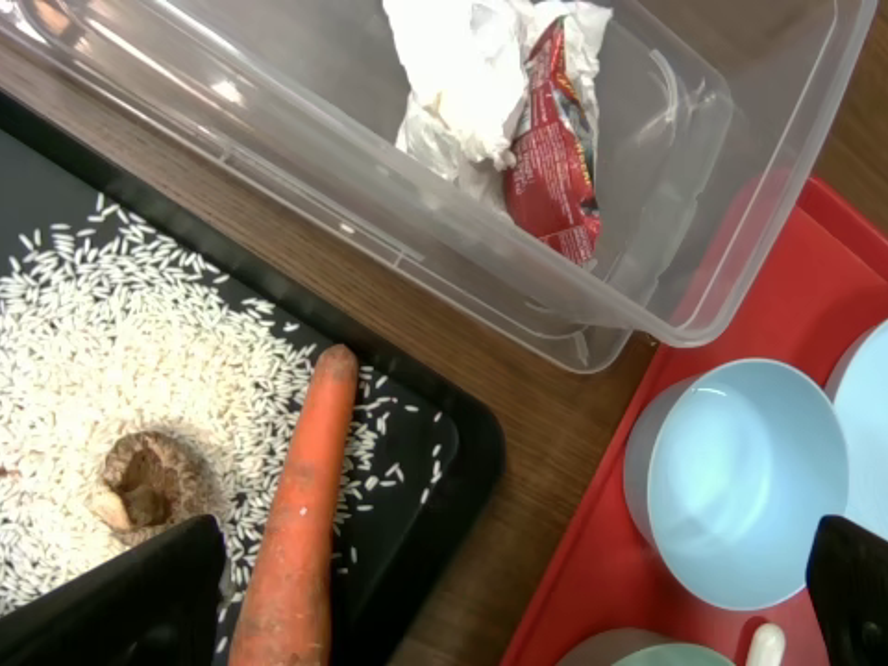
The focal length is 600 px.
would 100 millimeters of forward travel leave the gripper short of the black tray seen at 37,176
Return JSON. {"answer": true}
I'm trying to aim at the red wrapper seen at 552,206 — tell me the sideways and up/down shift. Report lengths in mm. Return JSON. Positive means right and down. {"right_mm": 13, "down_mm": -10}
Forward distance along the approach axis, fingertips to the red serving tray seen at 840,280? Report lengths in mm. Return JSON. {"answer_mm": 276}
